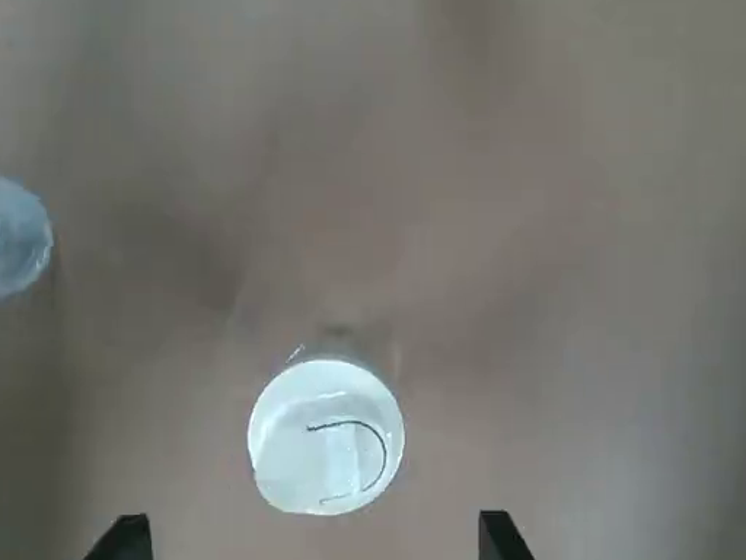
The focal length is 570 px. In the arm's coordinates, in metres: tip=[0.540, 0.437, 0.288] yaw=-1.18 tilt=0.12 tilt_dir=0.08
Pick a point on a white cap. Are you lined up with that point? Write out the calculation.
White cap: pixel (322, 451)
Going straight down, the gripper lands at: (322, 489)
Gap right in the picture ≈ 0.000 m
Gap up in the picture ≈ 0.012 m
Picture right, in the arm's axes = (cos(yaw), sin(yaw)) = (cos(-1.18), sin(-1.18)) = (0.381, -0.925)
Picture up, in the arm's axes = (-sin(yaw), cos(yaw)) = (0.925, 0.381)
Move = gap right · picture right + gap up · picture up = 0.000 · (0.381, -0.925) + 0.012 · (0.925, 0.381) = (0.011, 0.005) m
Goal = tip + move = (0.540, 0.437) + (0.011, 0.005) = (0.551, 0.442) m
Length of the move = √(0.011² + 0.005²) = 0.012 m
Lined up (within 0.02 m)? 0.012 < 0.02, so yes
